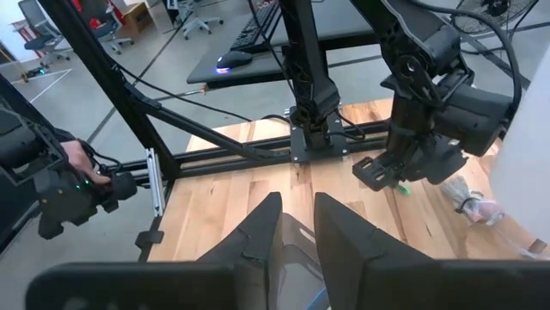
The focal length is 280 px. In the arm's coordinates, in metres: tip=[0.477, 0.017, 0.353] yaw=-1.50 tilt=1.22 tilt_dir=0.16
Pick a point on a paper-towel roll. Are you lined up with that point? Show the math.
Paper-towel roll: at (520, 175)
Where the gripper would land if lowered vertically: below the picture
Error right in the picture ≈ 0.189 m
Error up in the picture ≈ 0.110 m
Picture right, in the arm's axes = (cos(yaw), sin(yaw)) = (cos(-1.50), sin(-1.50)) = (0.071, -0.997)
Picture up, in the arm's axes = (-sin(yaw), cos(yaw)) = (0.997, 0.071)
Move = error right × picture right + error up × picture up = 0.189 × (0.071, -0.997) + 0.110 × (0.997, 0.071) = (0.123, -0.181) m
Goal = tip + move = (0.477, 0.017) + (0.123, -0.181) = (0.600, -0.164) m
Distance to move = √(0.123² + (-0.181)²) = 0.219 m
Lined up (within 0.02 m)? 0.219 ≥ 0.02, so no
